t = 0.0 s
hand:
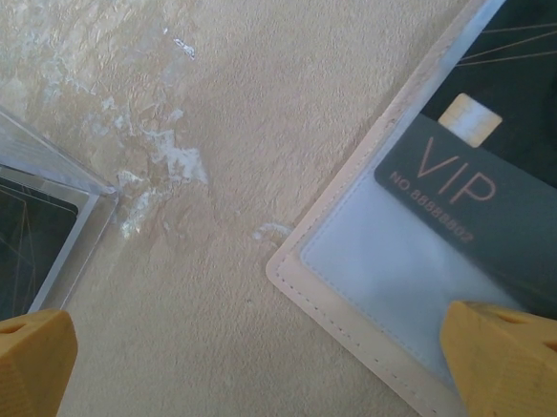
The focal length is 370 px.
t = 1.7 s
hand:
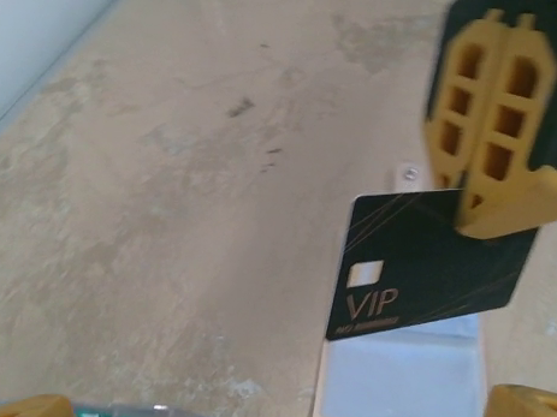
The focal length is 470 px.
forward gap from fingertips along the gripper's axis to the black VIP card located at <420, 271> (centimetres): 6.8
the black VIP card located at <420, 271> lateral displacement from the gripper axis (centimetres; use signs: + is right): +4.9
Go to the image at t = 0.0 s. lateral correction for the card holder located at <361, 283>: right
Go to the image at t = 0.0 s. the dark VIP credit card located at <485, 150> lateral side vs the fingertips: right
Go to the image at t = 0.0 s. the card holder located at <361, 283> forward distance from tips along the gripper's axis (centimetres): 1.3
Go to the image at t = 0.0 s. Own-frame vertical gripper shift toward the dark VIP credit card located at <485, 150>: up
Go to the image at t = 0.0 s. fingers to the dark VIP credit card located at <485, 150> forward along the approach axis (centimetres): 2.2
